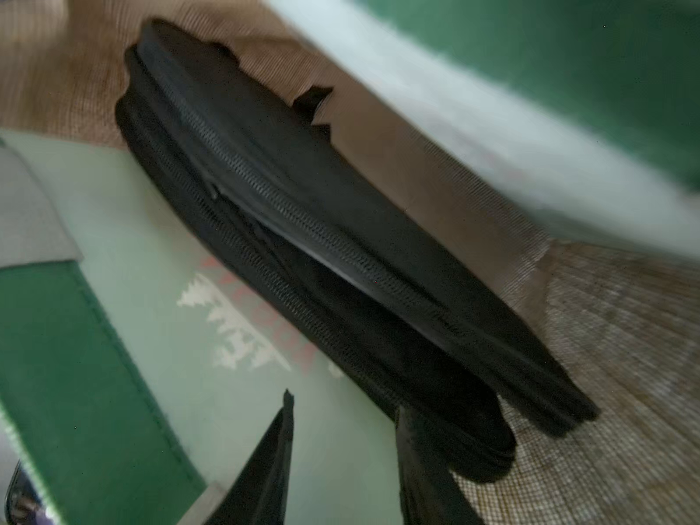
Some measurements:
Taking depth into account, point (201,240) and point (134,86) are 2.9 inches apart.
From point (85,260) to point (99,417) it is 2.3 inches.
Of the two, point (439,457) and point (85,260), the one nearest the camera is point (439,457).
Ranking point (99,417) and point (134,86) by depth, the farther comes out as point (134,86).
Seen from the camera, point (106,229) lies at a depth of 5.2 inches.
